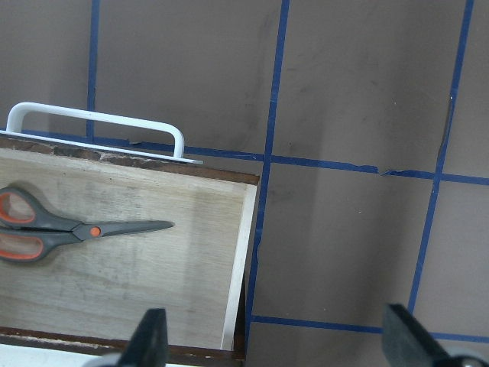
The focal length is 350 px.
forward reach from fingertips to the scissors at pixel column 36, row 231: 19.7 cm
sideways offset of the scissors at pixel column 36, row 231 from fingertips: left: 22.5 cm
